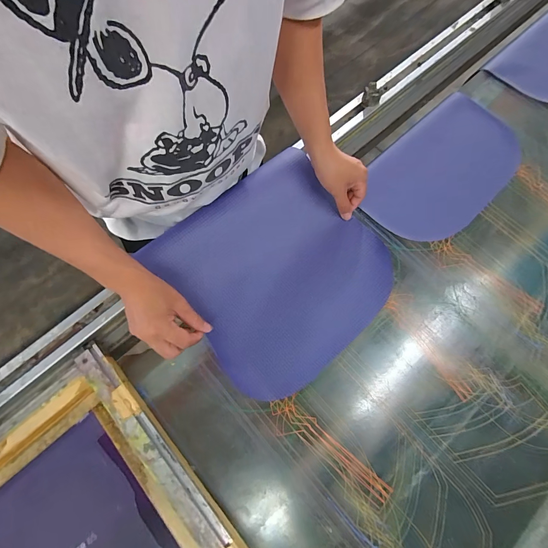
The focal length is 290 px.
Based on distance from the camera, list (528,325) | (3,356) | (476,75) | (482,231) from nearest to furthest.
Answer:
1. (528,325)
2. (482,231)
3. (476,75)
4. (3,356)

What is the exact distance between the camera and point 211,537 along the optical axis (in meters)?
0.389

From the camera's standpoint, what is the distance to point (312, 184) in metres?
0.570

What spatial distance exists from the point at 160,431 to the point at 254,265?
302 mm

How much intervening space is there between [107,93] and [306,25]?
0.301 m

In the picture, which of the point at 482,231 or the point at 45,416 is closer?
the point at 45,416

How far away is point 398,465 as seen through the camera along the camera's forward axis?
1.448ft

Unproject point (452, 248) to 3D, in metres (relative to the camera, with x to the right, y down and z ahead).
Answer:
(0.341, -0.048, 0.551)

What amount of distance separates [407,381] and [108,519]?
1.631ft

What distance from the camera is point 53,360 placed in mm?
456

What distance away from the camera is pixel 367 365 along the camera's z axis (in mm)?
481

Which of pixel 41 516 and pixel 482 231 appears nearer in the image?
pixel 41 516

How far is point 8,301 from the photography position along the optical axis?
1.316m

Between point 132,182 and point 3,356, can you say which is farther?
point 3,356

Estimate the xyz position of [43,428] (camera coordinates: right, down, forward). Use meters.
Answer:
(-0.354, 0.237, 0.441)

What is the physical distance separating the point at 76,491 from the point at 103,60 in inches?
21.71

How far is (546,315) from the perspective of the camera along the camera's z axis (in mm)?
514

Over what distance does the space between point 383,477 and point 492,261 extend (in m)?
0.437

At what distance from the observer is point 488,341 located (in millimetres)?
498

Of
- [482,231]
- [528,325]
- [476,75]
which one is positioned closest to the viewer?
[528,325]

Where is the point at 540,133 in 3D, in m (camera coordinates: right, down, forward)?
(0.606, -0.320, 0.654)

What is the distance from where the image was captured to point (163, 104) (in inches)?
10.32

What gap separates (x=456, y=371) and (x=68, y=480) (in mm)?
634
